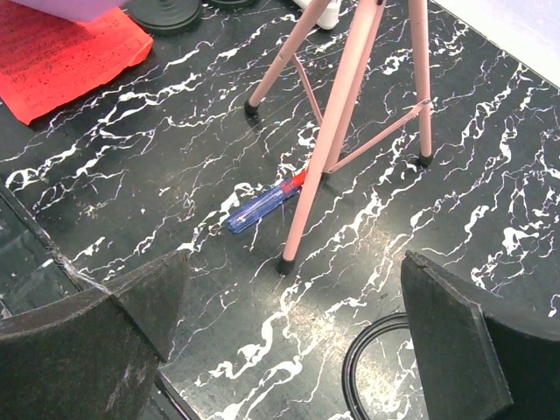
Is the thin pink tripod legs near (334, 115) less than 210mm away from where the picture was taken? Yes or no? no
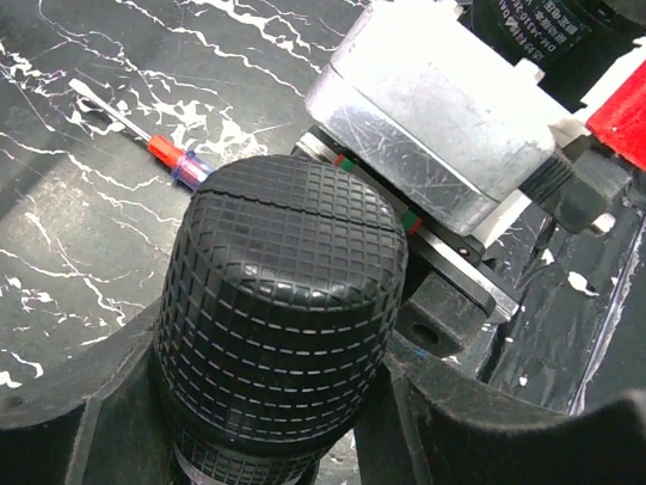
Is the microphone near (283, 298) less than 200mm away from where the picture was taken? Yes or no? yes
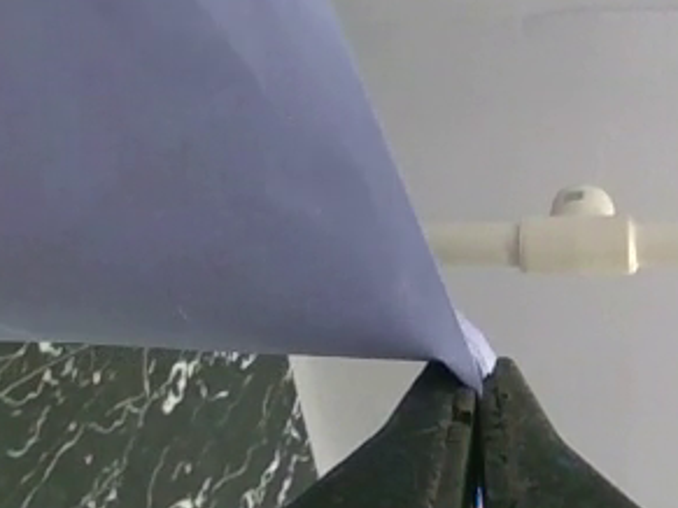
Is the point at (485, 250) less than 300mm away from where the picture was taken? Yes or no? no
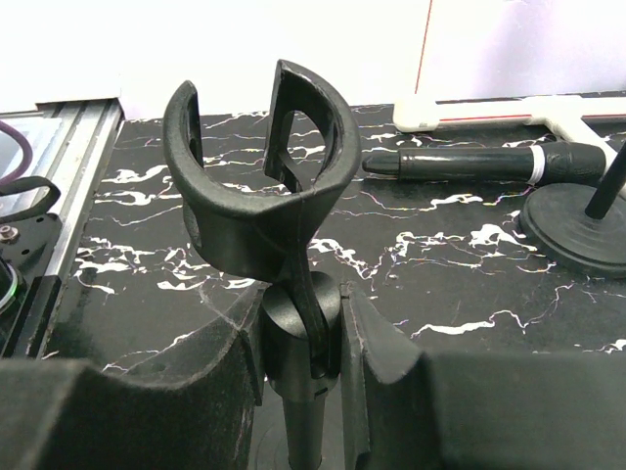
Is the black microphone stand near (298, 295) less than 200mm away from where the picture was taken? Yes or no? yes
